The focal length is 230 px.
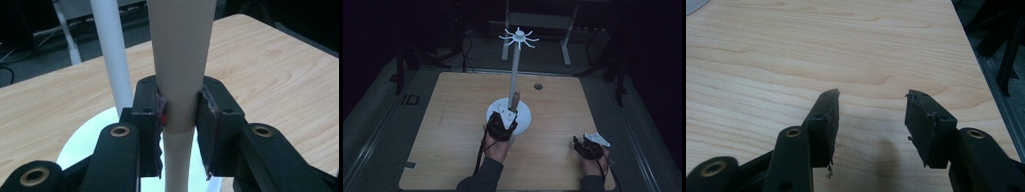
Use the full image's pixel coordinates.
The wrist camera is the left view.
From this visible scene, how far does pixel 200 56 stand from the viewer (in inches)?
3.16

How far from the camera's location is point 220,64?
45.1cm

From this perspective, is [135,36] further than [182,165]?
Yes

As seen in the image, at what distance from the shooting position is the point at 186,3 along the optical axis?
0.066m

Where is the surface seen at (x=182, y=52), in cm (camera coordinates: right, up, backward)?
(0.4, 1.5, -7.7)

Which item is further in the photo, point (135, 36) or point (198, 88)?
point (135, 36)

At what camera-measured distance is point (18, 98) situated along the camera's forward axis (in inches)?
15.93

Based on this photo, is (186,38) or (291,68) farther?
(291,68)

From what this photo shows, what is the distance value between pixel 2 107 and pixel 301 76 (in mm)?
526

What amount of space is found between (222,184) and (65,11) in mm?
1494

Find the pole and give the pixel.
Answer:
[104,35]

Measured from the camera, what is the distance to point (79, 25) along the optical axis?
6.226 ft

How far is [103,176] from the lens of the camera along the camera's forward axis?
55 millimetres

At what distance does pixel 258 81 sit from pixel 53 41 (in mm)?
1738

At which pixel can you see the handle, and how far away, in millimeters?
(184, 41), 74 millimeters

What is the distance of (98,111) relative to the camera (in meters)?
0.371

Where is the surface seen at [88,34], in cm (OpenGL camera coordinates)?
(-63.8, 48.6, -176.9)

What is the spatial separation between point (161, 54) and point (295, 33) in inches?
67.67

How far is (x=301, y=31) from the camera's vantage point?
1449mm
